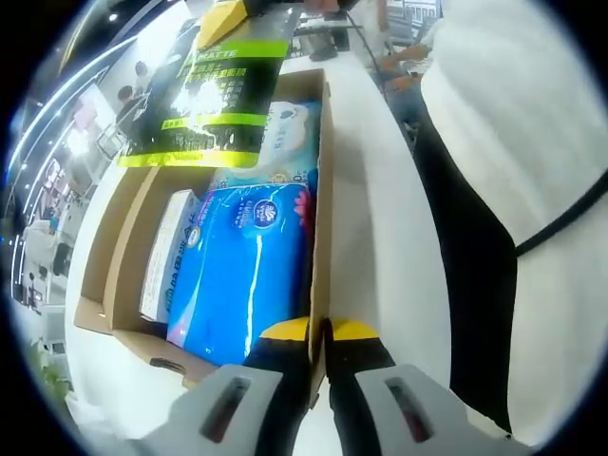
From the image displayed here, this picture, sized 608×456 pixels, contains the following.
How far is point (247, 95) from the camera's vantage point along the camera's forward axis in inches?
3.57

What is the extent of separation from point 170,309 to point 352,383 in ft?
0.458

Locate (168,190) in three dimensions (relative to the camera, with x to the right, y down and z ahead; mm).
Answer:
(-139, -39, 151)

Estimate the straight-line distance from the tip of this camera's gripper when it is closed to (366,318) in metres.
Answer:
0.052

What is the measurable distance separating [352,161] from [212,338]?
215 millimetres

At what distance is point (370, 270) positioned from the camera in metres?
0.163

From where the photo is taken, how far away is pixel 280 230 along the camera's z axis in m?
0.124

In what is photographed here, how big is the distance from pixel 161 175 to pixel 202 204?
0.190ft

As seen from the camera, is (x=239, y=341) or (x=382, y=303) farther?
(x=382, y=303)

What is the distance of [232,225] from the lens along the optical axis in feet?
0.422

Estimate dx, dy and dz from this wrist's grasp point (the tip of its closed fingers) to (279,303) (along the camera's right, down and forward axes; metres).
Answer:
(-0.017, -0.010, -0.017)

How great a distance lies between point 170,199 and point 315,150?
0.140m

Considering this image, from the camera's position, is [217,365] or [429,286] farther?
[429,286]

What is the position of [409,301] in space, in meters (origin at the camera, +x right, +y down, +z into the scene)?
(0.078, 0.057, 0.145)

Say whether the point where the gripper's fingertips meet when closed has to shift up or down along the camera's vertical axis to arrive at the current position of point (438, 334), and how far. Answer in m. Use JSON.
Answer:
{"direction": "down", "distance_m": 0.034}

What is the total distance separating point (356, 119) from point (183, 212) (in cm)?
25.1

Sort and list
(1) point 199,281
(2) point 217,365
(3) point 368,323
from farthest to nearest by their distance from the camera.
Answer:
1. (3) point 368,323
2. (1) point 199,281
3. (2) point 217,365

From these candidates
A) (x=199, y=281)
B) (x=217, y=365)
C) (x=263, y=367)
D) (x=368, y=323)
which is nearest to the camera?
(x=263, y=367)

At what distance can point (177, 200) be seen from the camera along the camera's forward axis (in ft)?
0.486

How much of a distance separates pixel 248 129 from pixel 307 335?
109 mm

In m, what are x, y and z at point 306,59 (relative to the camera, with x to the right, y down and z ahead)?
(-0.026, -0.533, 0.451)

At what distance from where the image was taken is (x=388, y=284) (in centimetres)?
15.5

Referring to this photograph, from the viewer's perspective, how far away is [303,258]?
12.5cm

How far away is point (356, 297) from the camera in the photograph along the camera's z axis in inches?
6.10

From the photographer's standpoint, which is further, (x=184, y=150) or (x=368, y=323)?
(x=368, y=323)

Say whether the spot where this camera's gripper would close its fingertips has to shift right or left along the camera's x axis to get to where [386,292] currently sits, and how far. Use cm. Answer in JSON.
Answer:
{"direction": "right", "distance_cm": 6.1}

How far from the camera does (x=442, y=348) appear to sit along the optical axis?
0.121 meters
